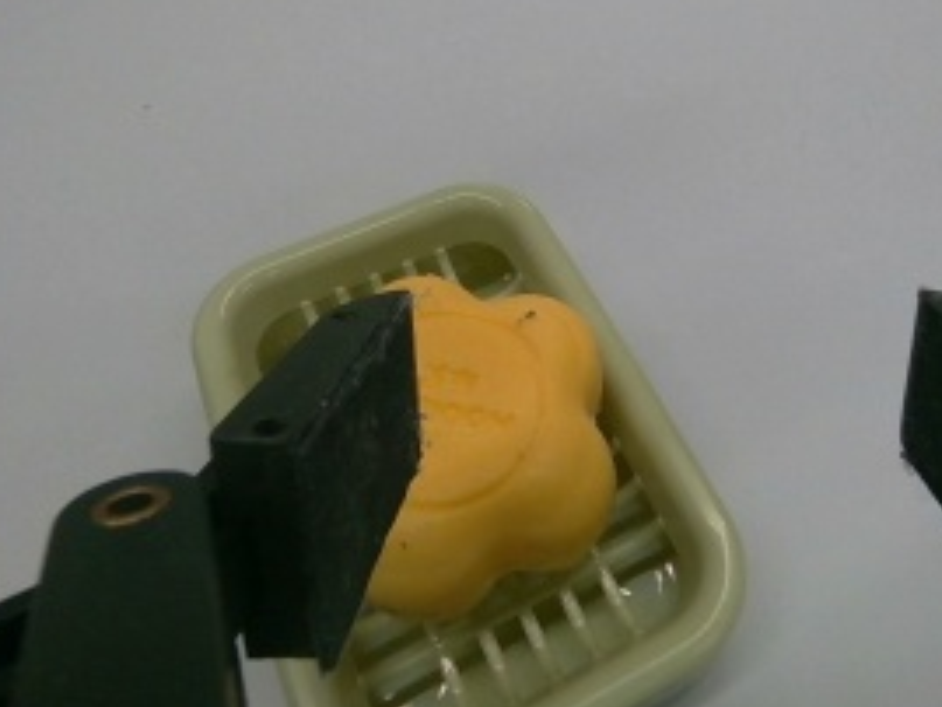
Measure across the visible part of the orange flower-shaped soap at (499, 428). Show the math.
Physical size ≈ 5.5 cm
Endpoints: (490, 586), (507, 296)
Size in pixels = sqrt((507 - 490)^2 + (586 - 296)^2) = 290 px
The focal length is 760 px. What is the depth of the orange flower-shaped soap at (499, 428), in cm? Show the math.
Distance = focal length * physical size / size in pixels = 760 * 5.5 / 290 = 14.4 cm
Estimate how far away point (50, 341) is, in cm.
19.8
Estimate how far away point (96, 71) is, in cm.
25.5
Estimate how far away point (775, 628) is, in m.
0.16
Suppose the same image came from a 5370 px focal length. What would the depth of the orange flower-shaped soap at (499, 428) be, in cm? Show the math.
Distance = focal length * physical size / size in pixels = 5370 * 5.5 / 290 = 101.8 cm
